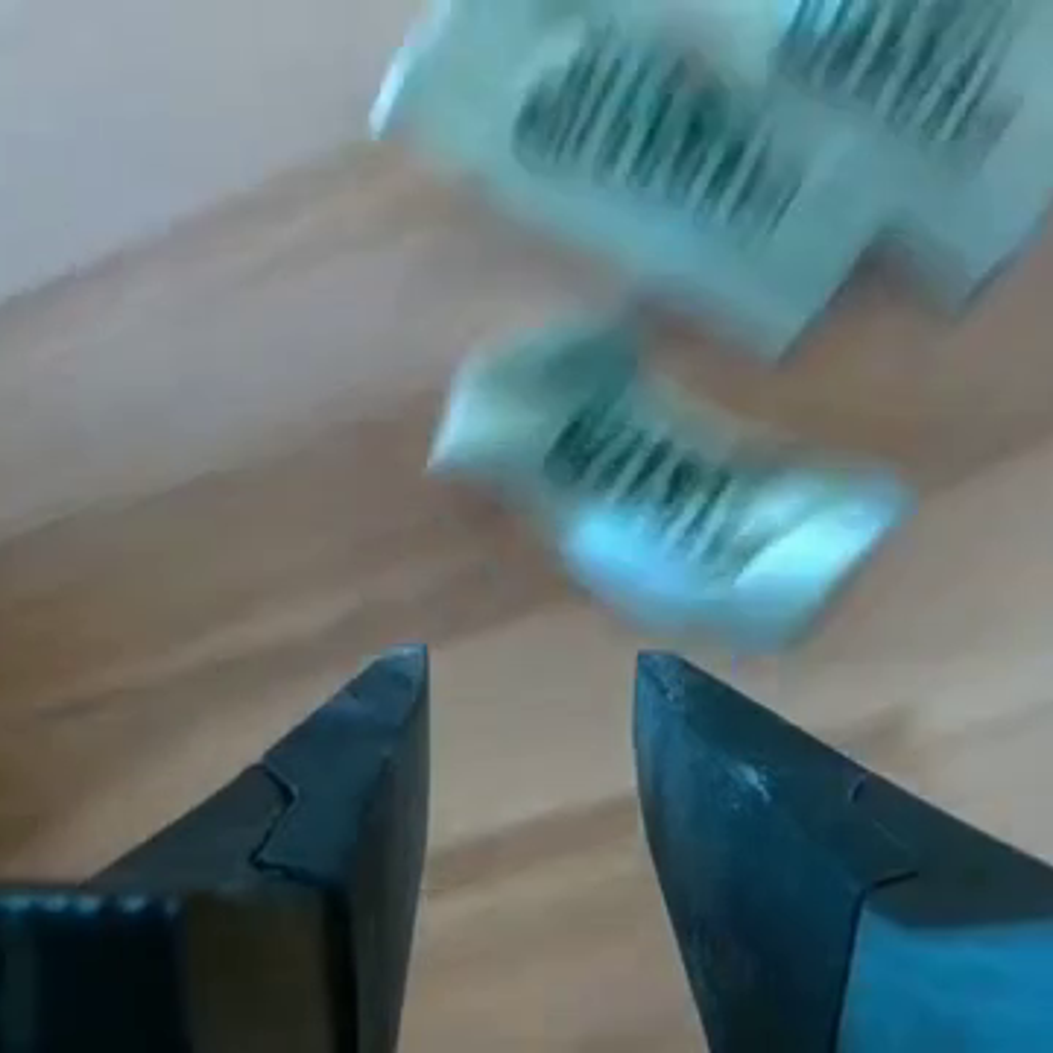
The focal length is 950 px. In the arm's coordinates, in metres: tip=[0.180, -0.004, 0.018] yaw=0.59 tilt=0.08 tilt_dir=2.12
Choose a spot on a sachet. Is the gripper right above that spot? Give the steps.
Sachet: at (688, 513)
Going straight down, the gripper lands at: (527, 611)
Offset right in the picture ≈ 0.021 m
Offset up in the picture ≈ 0.016 m
Picture right, in the arm's axes = (cos(yaw), sin(yaw)) = (cos(0.59), sin(0.59)) = (0.831, 0.556)
Picture up, in the arm's axes = (-sin(yaw), cos(yaw)) = (-0.556, 0.831)
Move = offset right * picture right + offset up * picture up = 0.021 * (0.831, 0.556) + 0.016 * (-0.556, 0.831) = (0.009, 0.025) m
Target = tip + move = (0.180, -0.004) + (0.009, 0.025) = (0.189, 0.021) m
Distance to move = sqrt(0.009^2 + 0.025^2) = 0.027 m
Lined up (within 0.02 m)? 0.027 >= 0.02, so no
